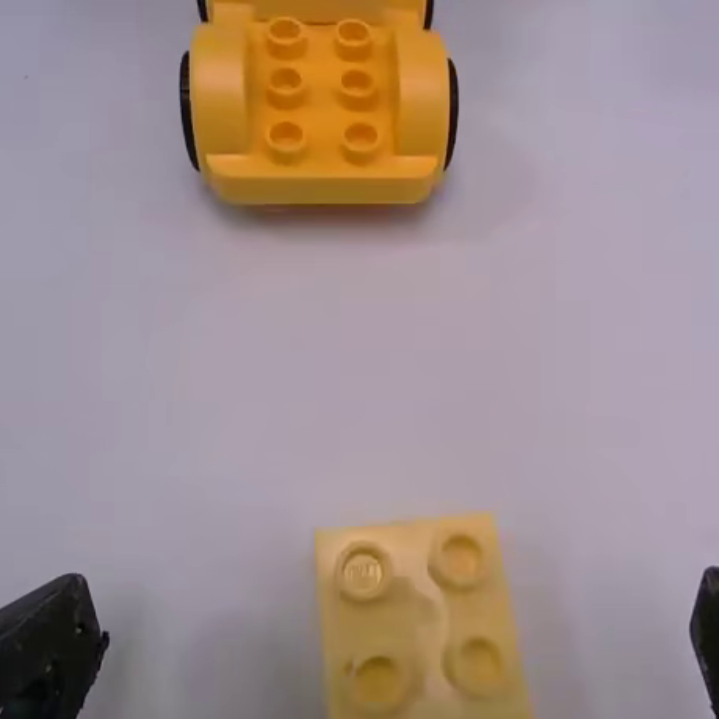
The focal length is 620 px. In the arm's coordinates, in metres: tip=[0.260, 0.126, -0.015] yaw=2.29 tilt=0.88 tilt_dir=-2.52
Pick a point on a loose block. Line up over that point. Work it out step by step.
Loose block: pixel (422, 635)
Spot straight below the gripper: (393, 610)
Offset right in the image ~ 0.005 m
Offset up in the image ~ -0.004 m
Image right, in the arm's axes = (cos(yaw), sin(yaw)) = (cos(2.29), sin(2.29)) = (-0.659, 0.752)
Image up, in the arm's axes = (-sin(yaw), cos(yaw)) = (-0.752, -0.659)
Move = offset right * image right + offset up * image up = 0.005 * (-0.659, 0.752) + (-0.004) * (-0.752, -0.659) = (0.000, 0.006) m
New position = tip + move = (0.260, 0.126) + (0.000, 0.006) = (0.260, 0.132) m
Distance to move = sqrt(0.000**2 + 0.006**2) = 0.006 m
Already lined up (within 0.02 m)? 0.006 < 0.02, so yes
